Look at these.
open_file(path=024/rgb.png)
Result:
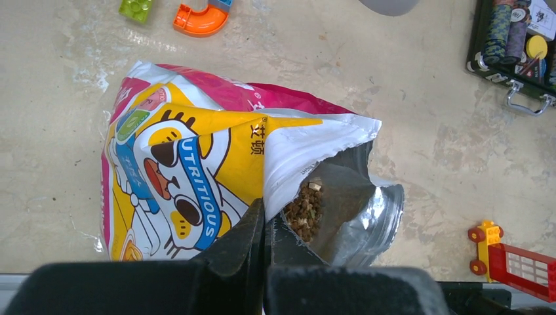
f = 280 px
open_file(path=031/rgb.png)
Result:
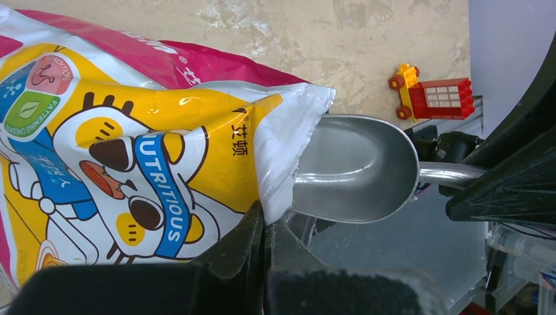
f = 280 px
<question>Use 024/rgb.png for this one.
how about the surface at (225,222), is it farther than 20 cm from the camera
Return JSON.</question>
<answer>{"value": false}</answer>
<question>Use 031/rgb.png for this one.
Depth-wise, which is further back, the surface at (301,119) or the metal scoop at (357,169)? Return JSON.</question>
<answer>{"value": "metal scoop at (357,169)"}</answer>
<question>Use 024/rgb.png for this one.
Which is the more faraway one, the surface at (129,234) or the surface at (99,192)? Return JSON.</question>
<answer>{"value": "surface at (99,192)"}</answer>
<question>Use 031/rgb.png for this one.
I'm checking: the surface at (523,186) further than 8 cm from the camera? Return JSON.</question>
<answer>{"value": true}</answer>
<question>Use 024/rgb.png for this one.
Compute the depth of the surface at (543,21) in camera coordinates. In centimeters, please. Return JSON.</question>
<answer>{"value_cm": 57.0}</answer>
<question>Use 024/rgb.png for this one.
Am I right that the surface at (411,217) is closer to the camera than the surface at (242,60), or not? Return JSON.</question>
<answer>{"value": false}</answer>
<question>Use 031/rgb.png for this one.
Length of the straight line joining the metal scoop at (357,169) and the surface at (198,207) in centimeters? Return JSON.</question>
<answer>{"value_cm": 11.6}</answer>
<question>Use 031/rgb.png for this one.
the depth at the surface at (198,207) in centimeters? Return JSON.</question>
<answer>{"value_cm": 15.4}</answer>
